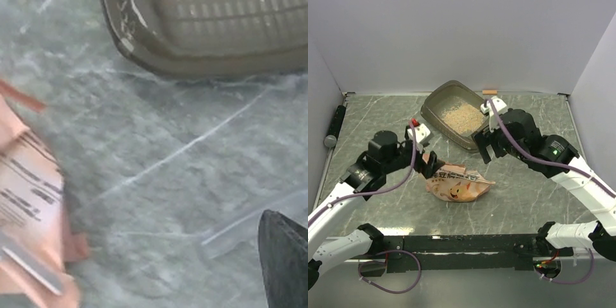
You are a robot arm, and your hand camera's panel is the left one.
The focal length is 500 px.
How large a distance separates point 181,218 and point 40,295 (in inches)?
7.40

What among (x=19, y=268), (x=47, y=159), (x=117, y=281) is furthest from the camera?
(x=117, y=281)

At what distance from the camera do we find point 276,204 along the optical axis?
0.48 meters

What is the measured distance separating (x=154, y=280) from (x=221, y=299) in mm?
66

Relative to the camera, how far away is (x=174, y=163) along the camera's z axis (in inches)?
18.44

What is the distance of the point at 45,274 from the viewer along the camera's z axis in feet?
1.03

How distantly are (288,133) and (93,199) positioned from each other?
19.9 cm

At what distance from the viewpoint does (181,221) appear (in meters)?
0.46

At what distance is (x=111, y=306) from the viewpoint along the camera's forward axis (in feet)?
1.46

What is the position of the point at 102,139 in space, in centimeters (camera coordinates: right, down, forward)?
(-4.8, -1.3, 45.8)

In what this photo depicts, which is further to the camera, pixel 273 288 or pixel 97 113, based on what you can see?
pixel 97 113

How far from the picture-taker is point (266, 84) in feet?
1.62

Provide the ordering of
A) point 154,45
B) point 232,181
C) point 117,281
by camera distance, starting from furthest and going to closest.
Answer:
point 232,181
point 117,281
point 154,45

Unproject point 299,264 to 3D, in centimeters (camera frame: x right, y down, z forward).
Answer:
(3.3, 2.5, 11.5)

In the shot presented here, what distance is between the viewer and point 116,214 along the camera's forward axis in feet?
1.49

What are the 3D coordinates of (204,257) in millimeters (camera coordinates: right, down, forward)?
(46, 96, 464)

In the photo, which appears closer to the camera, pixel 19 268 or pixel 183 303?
pixel 19 268

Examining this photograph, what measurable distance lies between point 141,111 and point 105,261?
0.14m

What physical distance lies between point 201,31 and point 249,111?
0.11 meters

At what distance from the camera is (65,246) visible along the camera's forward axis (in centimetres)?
43.9

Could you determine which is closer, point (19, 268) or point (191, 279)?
point (19, 268)

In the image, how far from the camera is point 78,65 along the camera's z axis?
1.513 ft

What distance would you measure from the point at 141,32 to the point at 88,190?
149mm
